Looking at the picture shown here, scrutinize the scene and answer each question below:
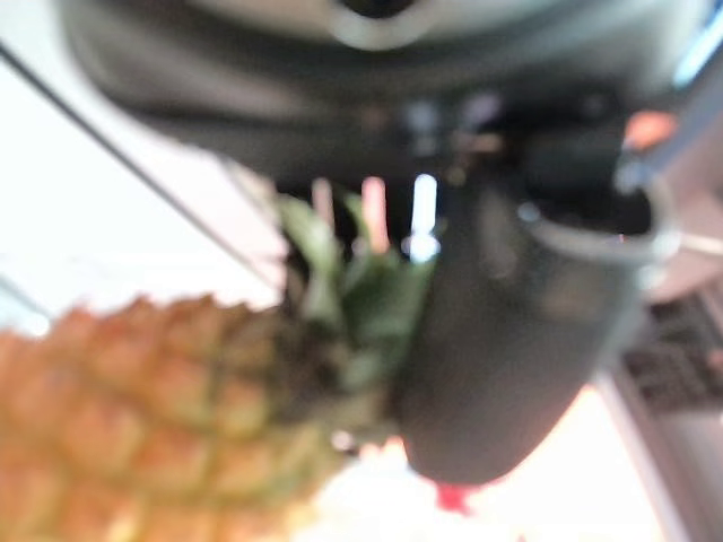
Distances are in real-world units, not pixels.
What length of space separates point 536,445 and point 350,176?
2.48 inches

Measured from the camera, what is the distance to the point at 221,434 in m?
0.078

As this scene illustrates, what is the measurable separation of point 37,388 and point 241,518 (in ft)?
0.169

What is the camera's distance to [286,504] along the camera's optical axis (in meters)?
0.083

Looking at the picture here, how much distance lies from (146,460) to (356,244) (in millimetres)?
71

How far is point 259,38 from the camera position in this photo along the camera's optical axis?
0.041 meters

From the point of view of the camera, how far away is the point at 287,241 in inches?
3.61

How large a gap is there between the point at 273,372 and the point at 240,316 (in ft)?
0.064

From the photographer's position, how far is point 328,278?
0.295 feet

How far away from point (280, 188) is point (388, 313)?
0.042m

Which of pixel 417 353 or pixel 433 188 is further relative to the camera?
pixel 433 188

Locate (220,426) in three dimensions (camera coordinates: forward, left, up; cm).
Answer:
(7.8, 3.6, -3.2)

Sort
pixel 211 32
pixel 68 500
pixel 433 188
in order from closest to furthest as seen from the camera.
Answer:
pixel 211 32
pixel 68 500
pixel 433 188

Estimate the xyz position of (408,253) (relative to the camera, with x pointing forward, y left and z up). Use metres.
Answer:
(0.106, -0.010, 0.010)

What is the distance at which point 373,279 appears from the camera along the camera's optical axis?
3.84 inches

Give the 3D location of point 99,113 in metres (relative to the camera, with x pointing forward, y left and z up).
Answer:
(0.666, 0.544, 0.336)

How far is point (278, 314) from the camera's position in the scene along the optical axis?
0.310ft

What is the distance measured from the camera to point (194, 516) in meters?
0.074

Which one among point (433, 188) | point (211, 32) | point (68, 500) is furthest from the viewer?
point (433, 188)

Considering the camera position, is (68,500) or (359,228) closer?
(68,500)

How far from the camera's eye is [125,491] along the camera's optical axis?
0.068 m

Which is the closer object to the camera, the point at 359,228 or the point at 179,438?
the point at 179,438

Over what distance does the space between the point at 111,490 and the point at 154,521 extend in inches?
0.42
